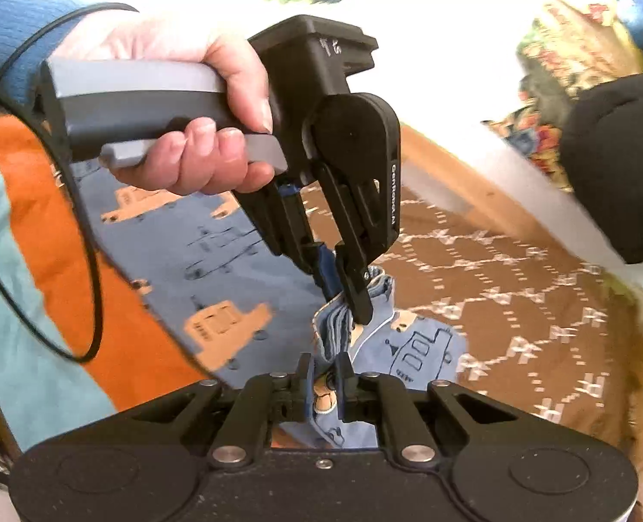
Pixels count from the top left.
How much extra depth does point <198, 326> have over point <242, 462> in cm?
17
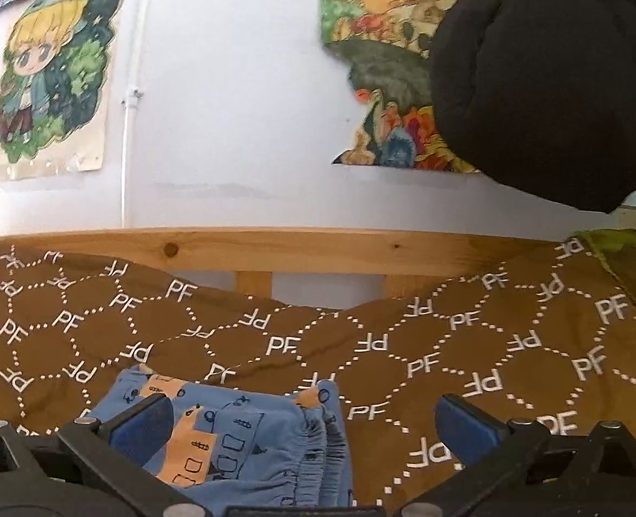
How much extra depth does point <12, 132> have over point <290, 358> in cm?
13
